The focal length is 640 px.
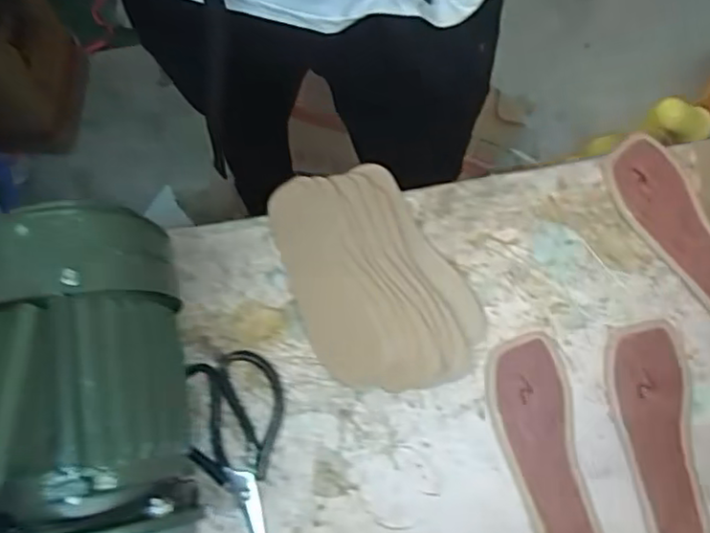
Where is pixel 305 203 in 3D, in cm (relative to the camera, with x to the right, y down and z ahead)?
(-4.5, -5.8, 59.9)

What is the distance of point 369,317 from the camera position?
54.9 cm

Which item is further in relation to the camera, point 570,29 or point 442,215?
point 570,29

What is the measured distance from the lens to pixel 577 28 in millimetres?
1399

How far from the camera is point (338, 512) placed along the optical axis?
1.784 feet

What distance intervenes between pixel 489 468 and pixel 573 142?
37.85 inches

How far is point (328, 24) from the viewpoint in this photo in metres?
0.55

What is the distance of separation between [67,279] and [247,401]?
7.91 inches

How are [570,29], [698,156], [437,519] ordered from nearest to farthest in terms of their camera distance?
[437,519] < [698,156] < [570,29]

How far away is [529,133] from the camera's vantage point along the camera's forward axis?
4.356ft

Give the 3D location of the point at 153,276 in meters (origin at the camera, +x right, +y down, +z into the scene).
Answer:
(-0.155, 0.008, 0.498)

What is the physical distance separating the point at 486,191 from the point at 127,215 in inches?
12.71

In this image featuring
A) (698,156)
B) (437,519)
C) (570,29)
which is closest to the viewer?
(437,519)

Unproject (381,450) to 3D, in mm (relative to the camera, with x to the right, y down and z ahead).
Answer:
(23, 161, 557)

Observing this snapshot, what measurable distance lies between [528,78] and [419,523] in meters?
1.07

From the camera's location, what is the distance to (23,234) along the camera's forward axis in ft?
1.48

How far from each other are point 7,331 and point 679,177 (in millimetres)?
569

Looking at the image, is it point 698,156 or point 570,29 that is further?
point 570,29

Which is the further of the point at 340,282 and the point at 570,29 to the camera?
the point at 570,29

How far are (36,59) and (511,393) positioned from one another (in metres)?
1.13

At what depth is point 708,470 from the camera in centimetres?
53.4

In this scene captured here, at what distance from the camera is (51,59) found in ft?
4.21

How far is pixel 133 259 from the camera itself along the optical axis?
47.9 centimetres
